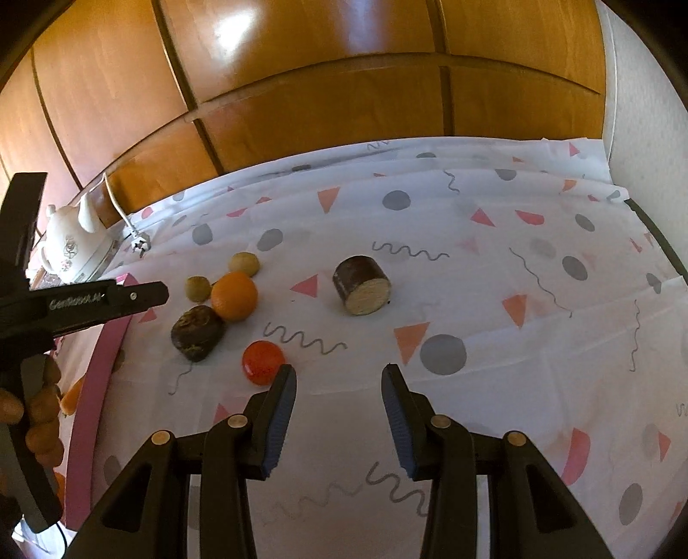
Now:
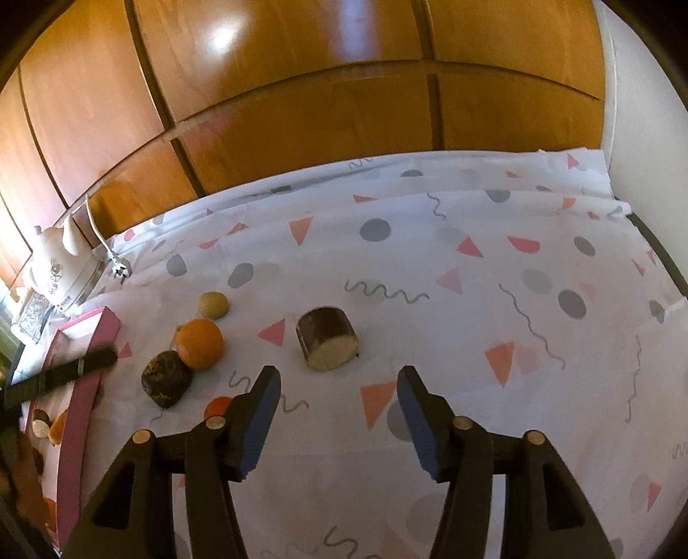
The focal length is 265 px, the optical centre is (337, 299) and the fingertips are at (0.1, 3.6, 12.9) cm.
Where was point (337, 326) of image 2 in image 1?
[373, 271]
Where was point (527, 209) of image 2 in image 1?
[532, 189]
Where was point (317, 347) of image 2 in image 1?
[356, 288]
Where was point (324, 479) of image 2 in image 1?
[364, 414]
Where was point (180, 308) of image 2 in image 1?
[210, 269]
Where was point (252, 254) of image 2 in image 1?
[280, 221]
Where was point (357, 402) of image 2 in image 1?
[392, 341]
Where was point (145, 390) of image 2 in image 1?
[175, 344]
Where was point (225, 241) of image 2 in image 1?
[253, 210]
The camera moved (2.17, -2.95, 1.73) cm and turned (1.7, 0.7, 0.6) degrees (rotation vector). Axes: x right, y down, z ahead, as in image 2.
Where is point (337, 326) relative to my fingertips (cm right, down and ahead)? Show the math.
Match in image 1: (373, 271)
Lens distortion: small
Corrected for the turn = (373, 271) rotated by (-1.7, -0.7, -0.6) degrees = (369, 279)
Disparity in y = 279 − 326 = -47 px
Pixels from centre = 279 − 299 = -20 px
Depth = (focal length × move down − pixels from centre × move ahead) ÷ disparity = (265 × (-2.95) − (-20) × 1.73) ÷ (-47) = (-781.75 − (-34.6)) ÷ (-47) = -747.15 ÷ (-47) = 15.9 cm
Right of the camera = (x − centre x) × depth ÷ focal length = (337 − 337) × 15.9 ÷ 265 = 0.0 cm
Down from the camera = (y − centre y) × depth ÷ focal length = (326 − 299) × 15.9 ÷ 265 = 1.6 cm
Offset = (right, down, depth) − fingertips = (0.0, 1.6, 15.9) − (0.1, 3.6, 12.9) = (-0.1, -2.0, 3.0) cm
Between the fingers? no
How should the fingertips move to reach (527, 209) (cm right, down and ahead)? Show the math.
Match in image 1: (532, 189)
Lens distortion: too large to triangulate
Depth ≈ 21.3 cm
Right of the camera ≈ 19.8 cm
Down from the camera ≈ -9.4 cm
Offset = (right, down, depth) − fingertips = (19.8, -9.4, 21.3) − (0.1, 3.6, 12.9) = (19.7, -13.0, 8.4) cm
Between the fingers? no
